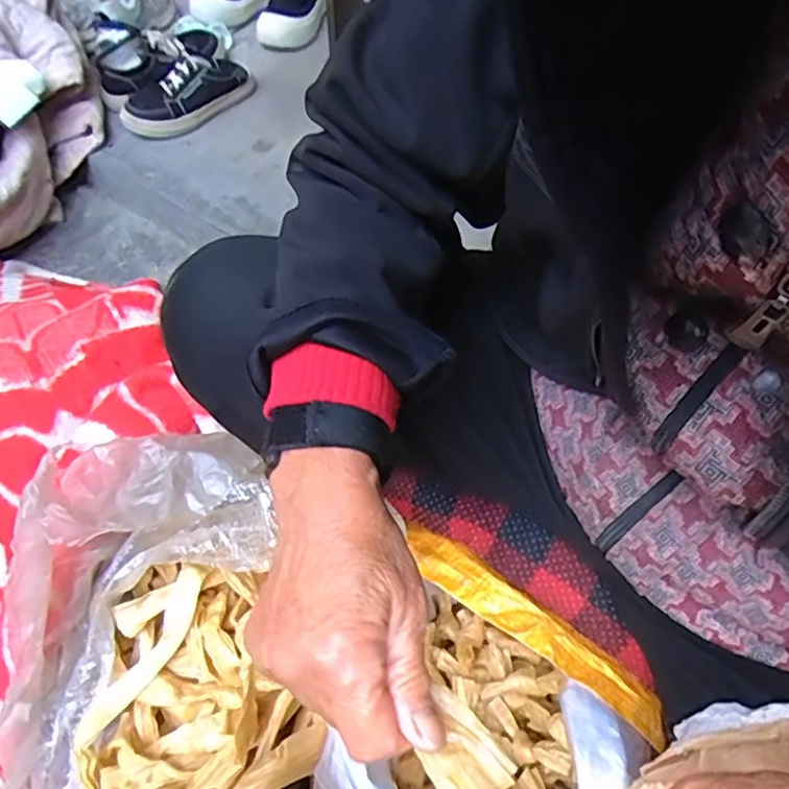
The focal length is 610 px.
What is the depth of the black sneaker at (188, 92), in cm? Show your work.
Edge pixels: (129, 130), (238, 63)
Physical size parallel to the image plane ~ 23.3 cm
Apparent size = sqrt((238 - 129)**2 + (130 - 63)**2) = 128 px
Depth = focal length * physical size / apparent size = 610 * 23.3 / 128 = 111.0 cm
